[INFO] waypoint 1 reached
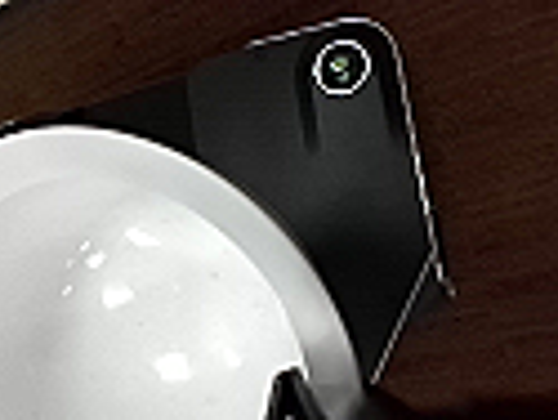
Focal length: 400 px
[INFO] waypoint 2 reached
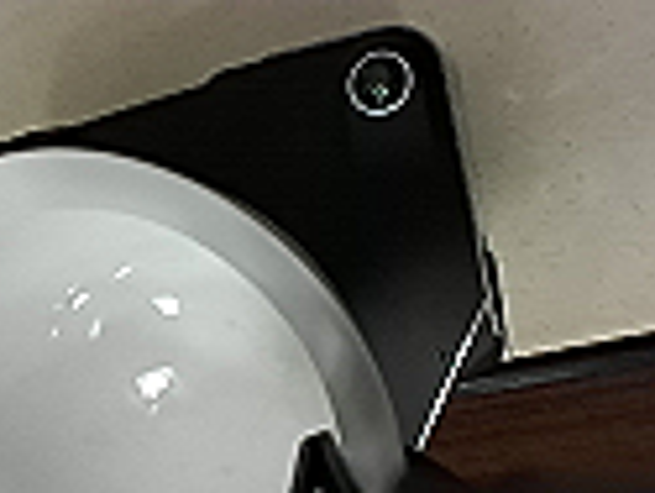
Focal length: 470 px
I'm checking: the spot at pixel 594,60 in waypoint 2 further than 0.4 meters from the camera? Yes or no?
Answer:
yes
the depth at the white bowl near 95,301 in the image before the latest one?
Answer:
0.164 meters
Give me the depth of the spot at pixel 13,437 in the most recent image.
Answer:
0.156 meters
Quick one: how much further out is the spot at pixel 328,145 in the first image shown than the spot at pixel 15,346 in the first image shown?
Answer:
0.258 meters
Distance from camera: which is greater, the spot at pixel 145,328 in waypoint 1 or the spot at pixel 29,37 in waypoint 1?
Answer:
the spot at pixel 29,37 in waypoint 1
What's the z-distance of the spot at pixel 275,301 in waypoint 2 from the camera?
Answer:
0.159 meters
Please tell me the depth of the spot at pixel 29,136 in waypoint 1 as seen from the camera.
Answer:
0.149 meters
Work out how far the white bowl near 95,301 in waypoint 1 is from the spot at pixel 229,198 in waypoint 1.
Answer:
0.075 meters
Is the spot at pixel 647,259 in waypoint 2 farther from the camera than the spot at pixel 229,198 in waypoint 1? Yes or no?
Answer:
yes
